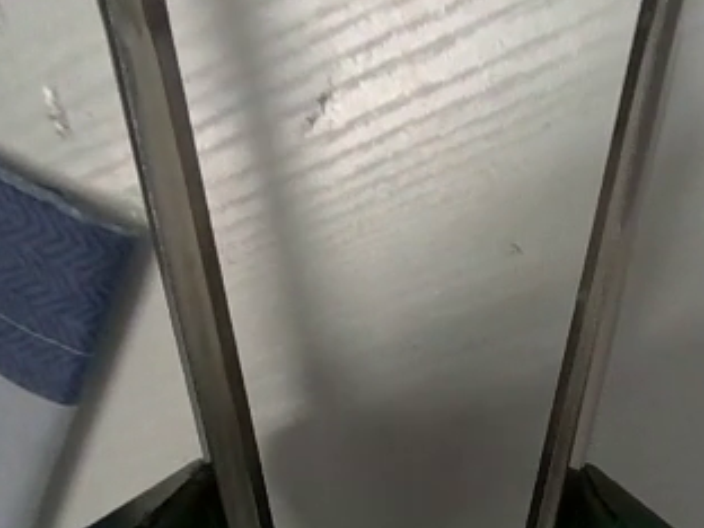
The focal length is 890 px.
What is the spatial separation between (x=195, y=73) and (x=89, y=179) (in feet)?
0.087

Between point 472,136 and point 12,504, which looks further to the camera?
point 12,504

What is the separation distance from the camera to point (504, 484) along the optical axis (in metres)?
0.156

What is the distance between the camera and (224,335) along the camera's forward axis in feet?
0.531

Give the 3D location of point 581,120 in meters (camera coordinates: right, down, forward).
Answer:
(0.038, -0.023, 0.147)

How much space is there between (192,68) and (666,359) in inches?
3.75

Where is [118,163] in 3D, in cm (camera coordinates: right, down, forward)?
(-4.0, -1.7, 16.1)

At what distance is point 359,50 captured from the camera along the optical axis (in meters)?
0.153

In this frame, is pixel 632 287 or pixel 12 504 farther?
pixel 12 504

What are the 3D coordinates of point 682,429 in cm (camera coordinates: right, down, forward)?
(5.8, 2.9, 14.9)

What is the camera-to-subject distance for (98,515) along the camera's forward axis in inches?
6.75

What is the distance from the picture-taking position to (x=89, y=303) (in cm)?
16.4

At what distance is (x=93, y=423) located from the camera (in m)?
0.169

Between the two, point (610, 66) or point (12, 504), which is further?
point (12, 504)

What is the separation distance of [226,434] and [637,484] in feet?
0.247

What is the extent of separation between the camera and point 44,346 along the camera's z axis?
0.166m

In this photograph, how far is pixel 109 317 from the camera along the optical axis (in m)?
0.164

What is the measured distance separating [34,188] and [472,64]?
0.079 metres

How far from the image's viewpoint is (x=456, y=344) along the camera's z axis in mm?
155

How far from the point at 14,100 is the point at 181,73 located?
0.030 m
